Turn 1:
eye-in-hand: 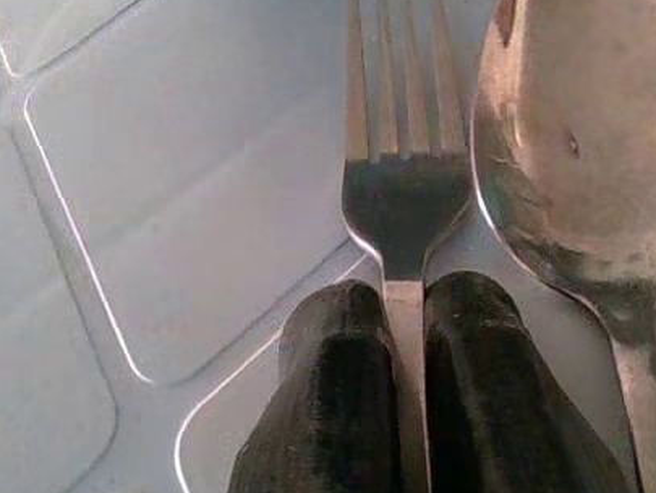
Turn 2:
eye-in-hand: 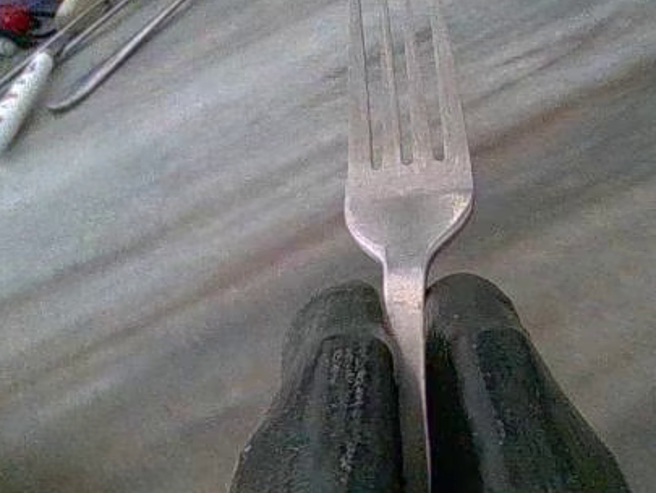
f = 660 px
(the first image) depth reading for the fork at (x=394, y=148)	11.9 centimeters
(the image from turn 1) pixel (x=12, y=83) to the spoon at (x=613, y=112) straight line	14.6 centimeters
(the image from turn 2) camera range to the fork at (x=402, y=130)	14.6 centimeters
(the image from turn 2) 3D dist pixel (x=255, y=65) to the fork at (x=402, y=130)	9.5 centimeters
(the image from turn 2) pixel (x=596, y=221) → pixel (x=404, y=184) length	3.7 centimeters
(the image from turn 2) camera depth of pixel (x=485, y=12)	18.9 centimeters
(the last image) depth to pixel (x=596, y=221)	11.9 centimeters
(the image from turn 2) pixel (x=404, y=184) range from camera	13.0 centimeters
